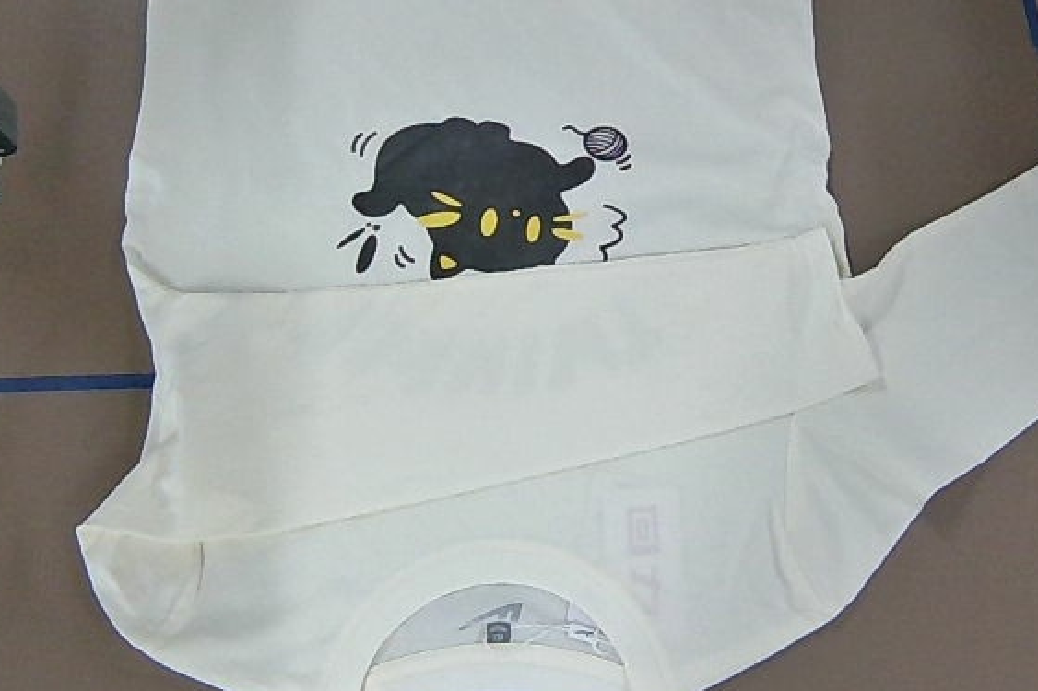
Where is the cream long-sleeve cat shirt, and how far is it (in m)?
(504, 310), 0.841 m
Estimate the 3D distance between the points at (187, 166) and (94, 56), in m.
0.12
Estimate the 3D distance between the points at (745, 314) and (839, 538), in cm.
15.6
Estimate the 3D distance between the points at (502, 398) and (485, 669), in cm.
16.5
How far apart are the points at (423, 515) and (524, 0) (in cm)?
38.4
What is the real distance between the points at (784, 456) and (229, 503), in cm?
34.6
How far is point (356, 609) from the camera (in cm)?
76.3
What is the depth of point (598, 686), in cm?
75.0
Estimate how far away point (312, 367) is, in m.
0.82
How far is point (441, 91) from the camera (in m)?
0.92
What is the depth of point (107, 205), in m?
0.87
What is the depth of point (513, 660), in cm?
75.4
